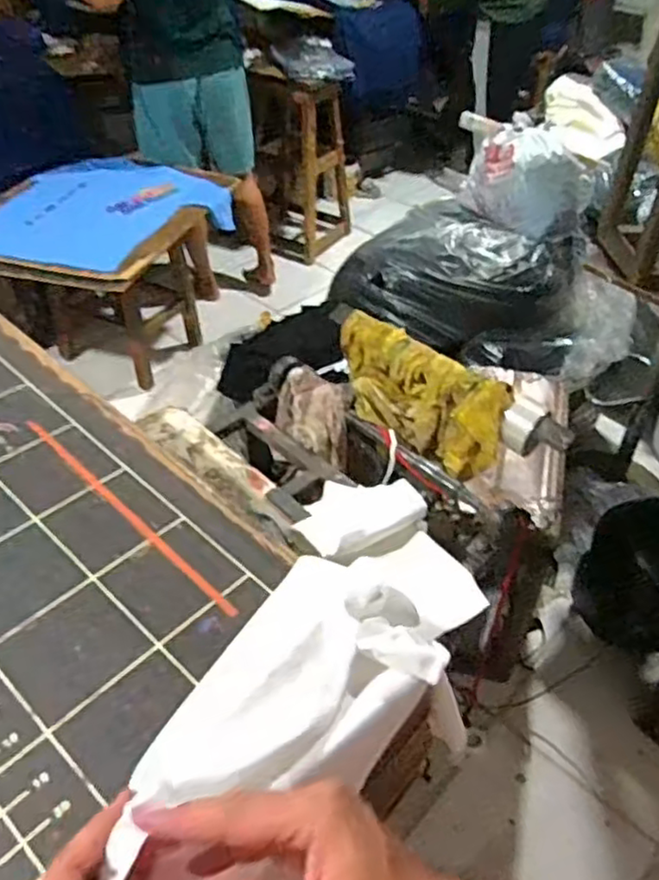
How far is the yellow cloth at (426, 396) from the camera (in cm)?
112.7
